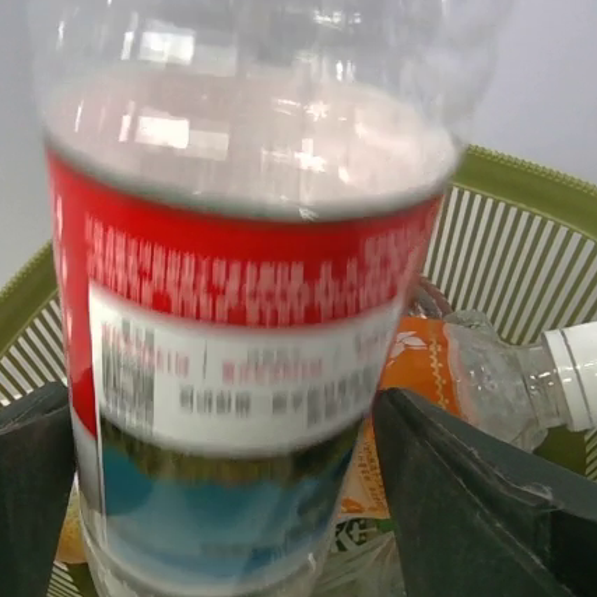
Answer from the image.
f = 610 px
Input: Looking at a see-through print of this image from behind, is the bottle at (543, 385) to the right or left of the label at (202, 329)?
[A] left [B] right
Output: A
Input: If the arm must grab whichever item is horizontally nearer the left edge of the image, which does it take, the label at (202, 329) or the bottle at (543, 385)?
[A] the label [B] the bottle
Output: A
